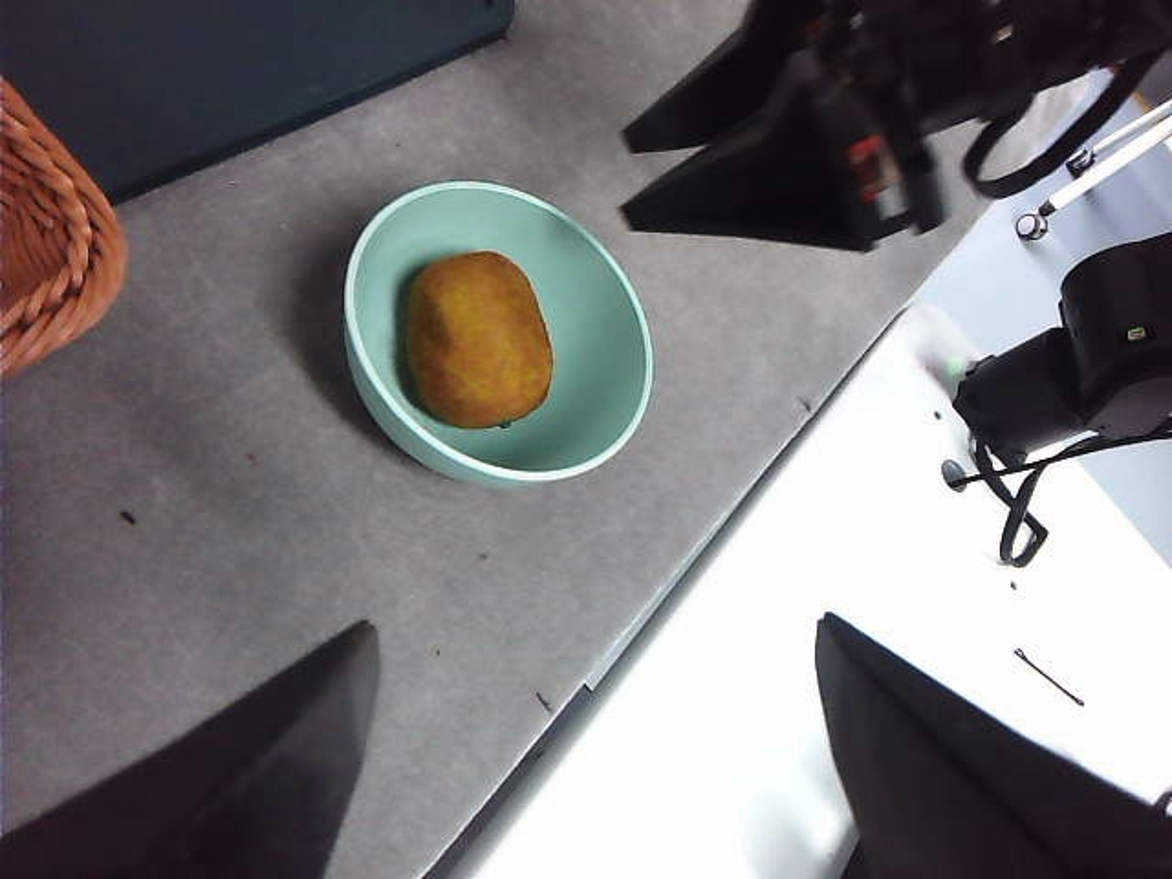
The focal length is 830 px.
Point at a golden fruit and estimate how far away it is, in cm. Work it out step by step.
Pixel: (478, 337)
Edge pixels: (465, 252), (490, 427)
Apparent size = sqrt((490 - 465)^2 + (427 - 252)^2) = 177 px
Actual size ≈ 6.8 cm
Depth = focal length * actual size / apparent size = 830 * 6.8 / 177 = 31.9 cm
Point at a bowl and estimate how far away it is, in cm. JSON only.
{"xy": [614, 392], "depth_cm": 33.8}
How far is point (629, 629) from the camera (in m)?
0.347
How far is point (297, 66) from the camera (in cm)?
35.6
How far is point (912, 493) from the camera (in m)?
0.461
